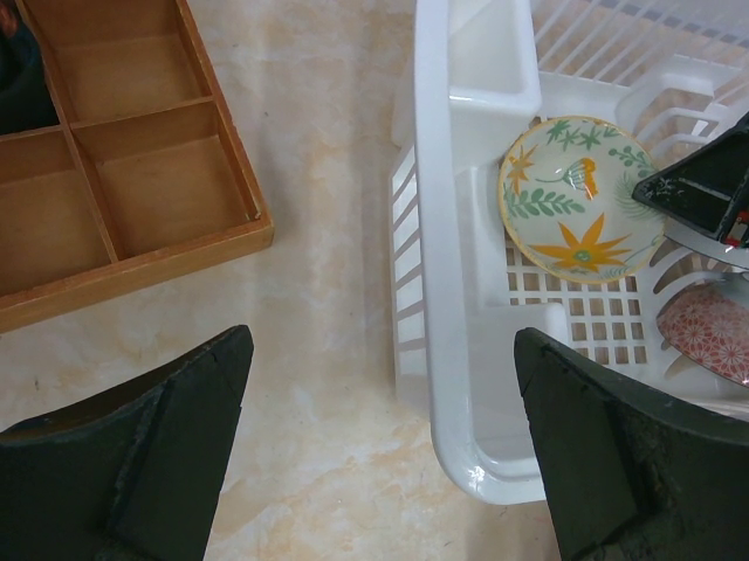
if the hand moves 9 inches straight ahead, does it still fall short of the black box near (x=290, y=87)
not in view

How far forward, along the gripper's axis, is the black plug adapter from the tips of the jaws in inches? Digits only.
not in this picture

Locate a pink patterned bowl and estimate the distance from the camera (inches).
(x=708, y=333), 12.5 inches

